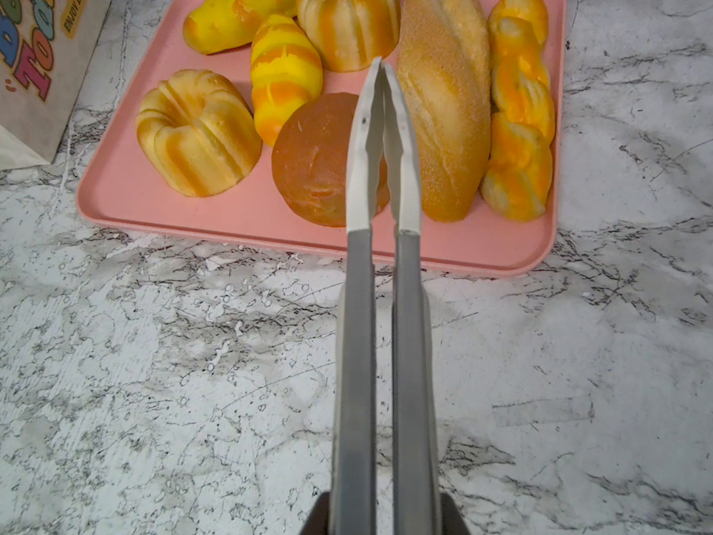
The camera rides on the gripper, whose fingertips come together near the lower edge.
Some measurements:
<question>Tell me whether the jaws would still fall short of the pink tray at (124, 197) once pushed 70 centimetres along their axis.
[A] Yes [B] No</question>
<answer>[B]</answer>
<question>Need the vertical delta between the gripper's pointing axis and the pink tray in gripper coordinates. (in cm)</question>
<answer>Up 1.2 centimetres</answer>
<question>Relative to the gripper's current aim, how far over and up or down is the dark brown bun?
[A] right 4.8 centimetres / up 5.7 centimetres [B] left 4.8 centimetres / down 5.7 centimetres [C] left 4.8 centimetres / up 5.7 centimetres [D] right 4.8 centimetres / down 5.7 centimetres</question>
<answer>[C]</answer>
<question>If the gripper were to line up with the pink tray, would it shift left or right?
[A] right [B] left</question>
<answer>[B]</answer>
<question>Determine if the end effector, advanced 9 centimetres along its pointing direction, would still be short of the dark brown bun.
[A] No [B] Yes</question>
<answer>[B]</answer>
